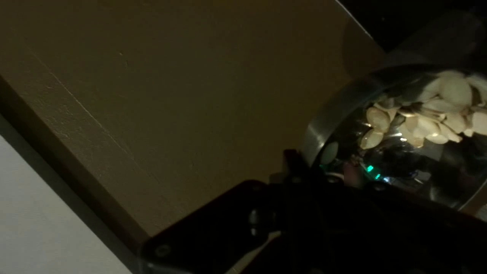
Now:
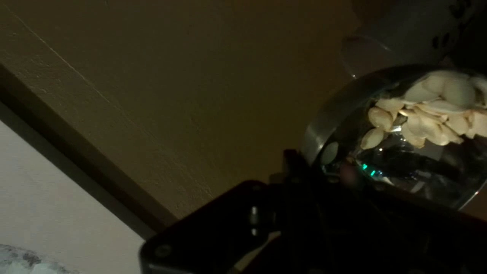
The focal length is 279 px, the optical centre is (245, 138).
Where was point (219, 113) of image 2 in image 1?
[218, 160]
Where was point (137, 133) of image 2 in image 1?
[142, 176]
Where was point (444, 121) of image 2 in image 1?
moved
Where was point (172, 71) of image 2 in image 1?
[178, 122]
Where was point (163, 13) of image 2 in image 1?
[174, 72]
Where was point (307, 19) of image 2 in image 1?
[303, 78]
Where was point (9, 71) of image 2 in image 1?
[40, 118]
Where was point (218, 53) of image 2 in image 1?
[220, 106]
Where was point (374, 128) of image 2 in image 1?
moved
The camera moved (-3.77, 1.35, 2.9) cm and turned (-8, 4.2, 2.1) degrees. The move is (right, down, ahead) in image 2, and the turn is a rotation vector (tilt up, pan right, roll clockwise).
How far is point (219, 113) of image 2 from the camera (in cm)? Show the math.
Match in image 1: (218, 160)
Lens distortion: small
Without the rotation = (218, 160) rotated by (8, -4.2, -2.1) degrees = (197, 122)
Shift in x = 197 - 219 = -22 px
Pixels from centre = 197 - 245 = -48 px
Depth = (focal length * move right - pixels from centre * move ahead) / shift = (279 * (-3.77) - (-48) * 2.9) / (-22) = (-1051.83 - (-139.2)) / (-22) = -912.63 / (-22) = 41.5 cm
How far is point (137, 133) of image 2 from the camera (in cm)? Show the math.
Match in image 1: (142, 176)
Lens distortion: small
Without the rotation = (142, 176) rotated by (8, -4.2, -2.1) degrees = (120, 142)
Shift in x = 120 - 137 = -17 px
Pixels from centre = 120 - 245 = -125 px
Depth = (focal length * move right - pixels from centre * move ahead) / shift = (279 * (-3.77) - (-125) * 2.9) / (-17) = (-1051.83 - (-362.5)) / (-17) = -689.33 / (-17) = 40.5 cm
